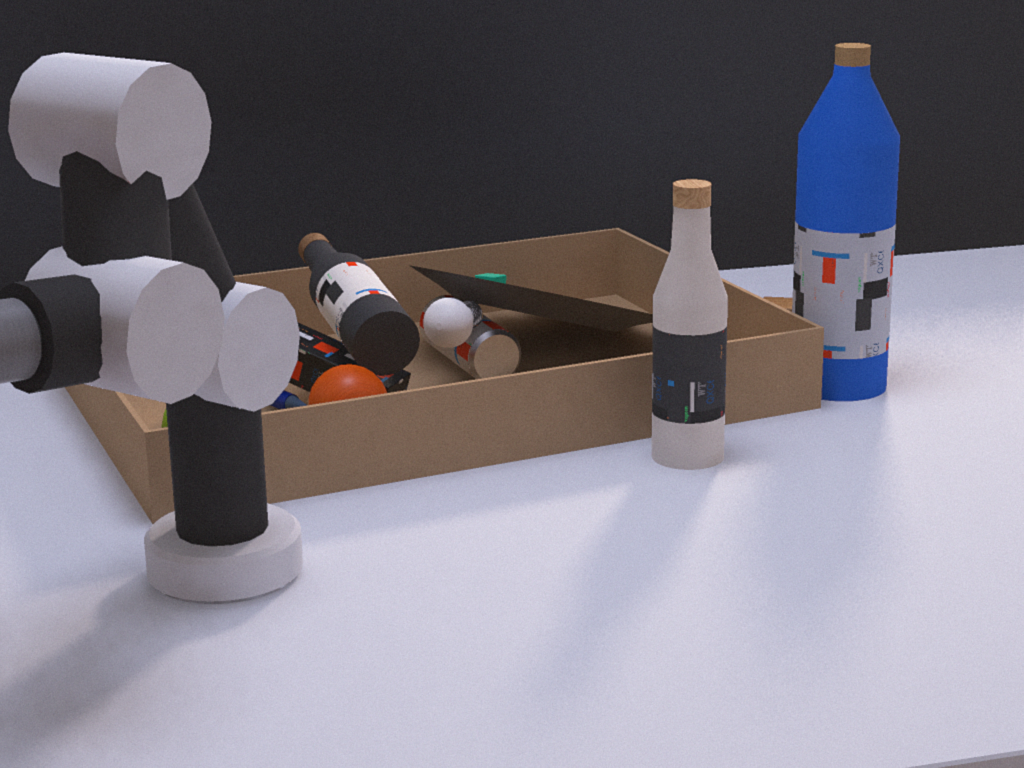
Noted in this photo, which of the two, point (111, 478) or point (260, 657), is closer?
point (260, 657)

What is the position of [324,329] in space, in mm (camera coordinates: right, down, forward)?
(-189, -55, 1850)

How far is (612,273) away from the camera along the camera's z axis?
196.5 centimetres

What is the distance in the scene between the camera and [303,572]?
1322 millimetres

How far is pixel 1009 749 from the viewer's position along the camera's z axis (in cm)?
107.4

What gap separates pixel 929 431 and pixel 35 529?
744mm

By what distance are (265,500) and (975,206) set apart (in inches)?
52.09

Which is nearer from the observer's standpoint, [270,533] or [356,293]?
[270,533]

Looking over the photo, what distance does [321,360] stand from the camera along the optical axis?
1.606 m

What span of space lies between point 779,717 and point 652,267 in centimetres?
83.7

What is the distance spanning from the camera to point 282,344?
4.141 ft

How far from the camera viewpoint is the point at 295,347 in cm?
127.5

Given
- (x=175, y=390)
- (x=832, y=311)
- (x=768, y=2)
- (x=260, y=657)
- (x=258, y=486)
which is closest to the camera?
(x=175, y=390)

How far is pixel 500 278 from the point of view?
1.807m

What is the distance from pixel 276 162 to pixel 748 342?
0.737 meters

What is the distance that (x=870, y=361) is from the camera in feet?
5.389

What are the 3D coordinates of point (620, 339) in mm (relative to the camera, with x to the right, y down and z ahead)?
(108, -44, 1823)

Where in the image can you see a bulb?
(451, 321)
